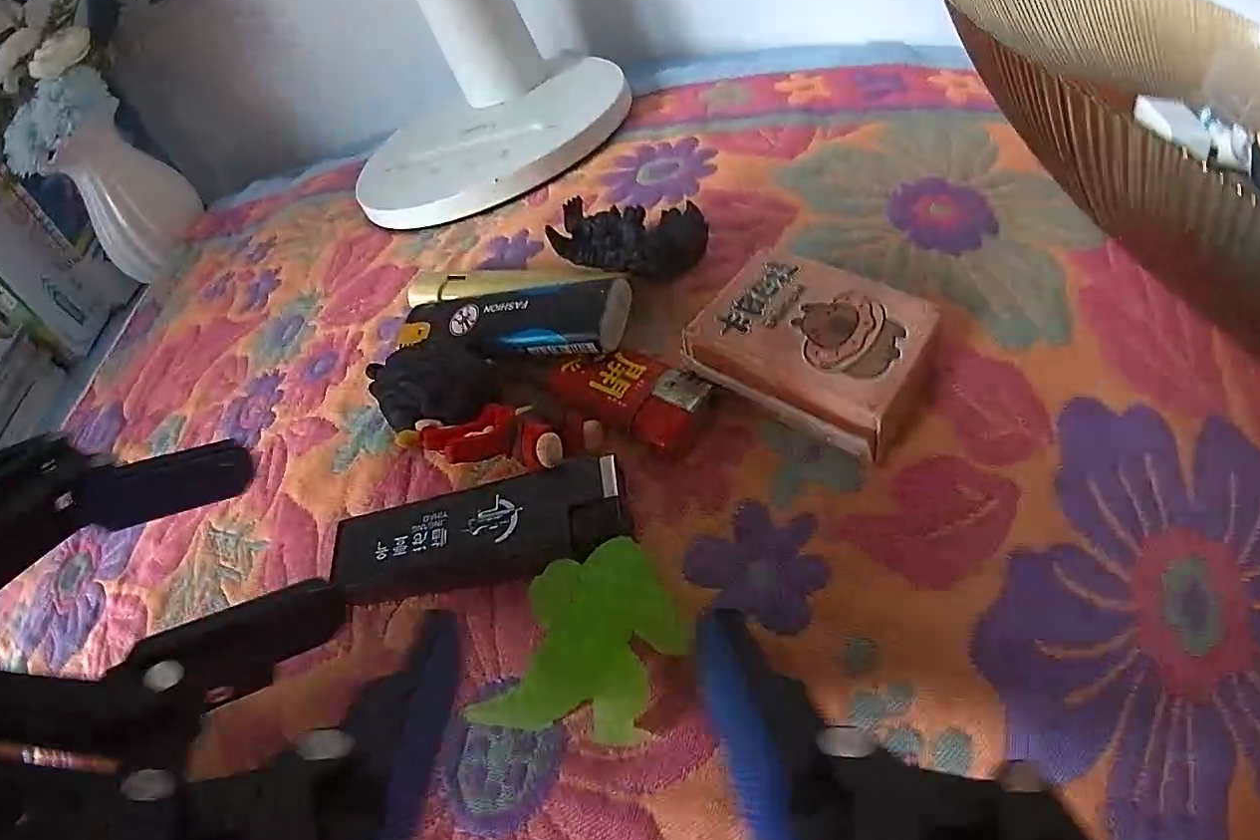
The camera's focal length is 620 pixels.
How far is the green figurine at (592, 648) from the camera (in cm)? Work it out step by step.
True span: about 3.9 cm
Opposite edges: (554, 722), (644, 552)
Span in the image = sqrt((644 - 554)^2 + (722 - 552)^2) = 192 px
Depth = focal length * true span / span in the image = 620 * 3.9 / 192 = 12.6 cm
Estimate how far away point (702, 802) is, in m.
0.106
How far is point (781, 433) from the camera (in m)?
0.146
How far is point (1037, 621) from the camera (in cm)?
9.8
